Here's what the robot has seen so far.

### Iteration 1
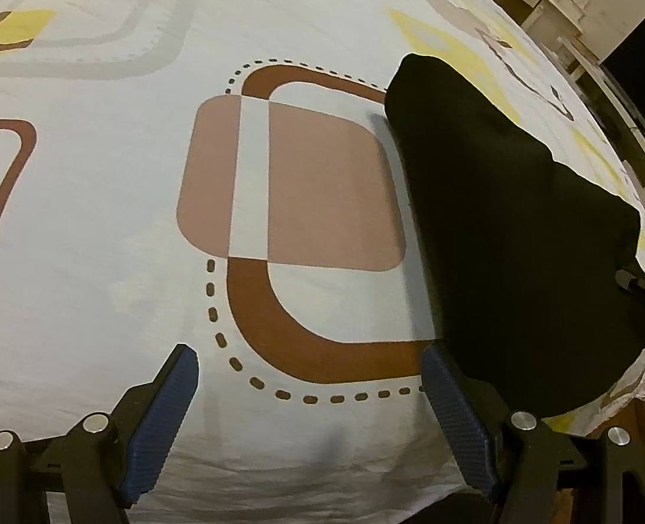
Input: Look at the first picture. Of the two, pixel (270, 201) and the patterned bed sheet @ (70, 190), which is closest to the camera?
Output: the patterned bed sheet @ (70, 190)
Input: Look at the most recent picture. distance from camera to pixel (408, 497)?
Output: around 6.8 inches

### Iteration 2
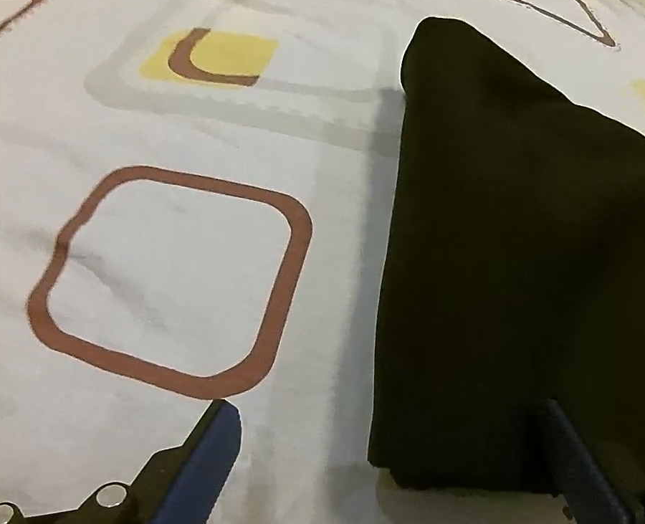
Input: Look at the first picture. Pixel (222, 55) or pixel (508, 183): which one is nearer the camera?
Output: pixel (508, 183)
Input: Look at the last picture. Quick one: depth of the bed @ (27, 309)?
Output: around 6.0 inches
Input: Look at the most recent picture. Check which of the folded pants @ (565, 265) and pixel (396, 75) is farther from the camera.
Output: pixel (396, 75)
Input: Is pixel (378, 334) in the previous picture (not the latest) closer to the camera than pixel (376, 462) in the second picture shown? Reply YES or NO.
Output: NO
